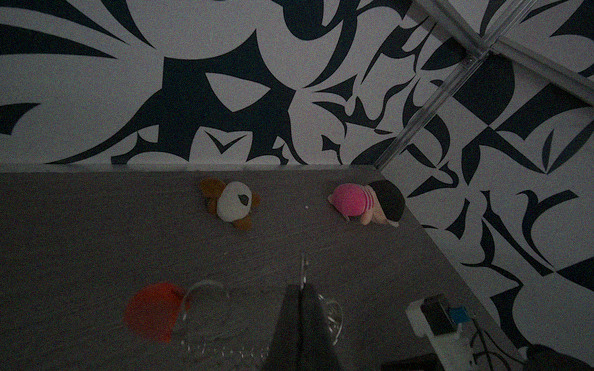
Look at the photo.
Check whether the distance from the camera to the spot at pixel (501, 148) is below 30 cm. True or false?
false

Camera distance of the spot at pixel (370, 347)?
37.1 cm

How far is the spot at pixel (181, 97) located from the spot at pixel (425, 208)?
75.8 cm

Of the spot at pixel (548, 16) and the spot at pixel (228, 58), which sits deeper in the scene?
the spot at pixel (548, 16)

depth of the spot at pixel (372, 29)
41.9 cm

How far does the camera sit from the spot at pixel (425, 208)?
73.8 cm

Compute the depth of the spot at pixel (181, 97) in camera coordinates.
35.8 cm

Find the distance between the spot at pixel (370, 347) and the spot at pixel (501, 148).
58.2 cm

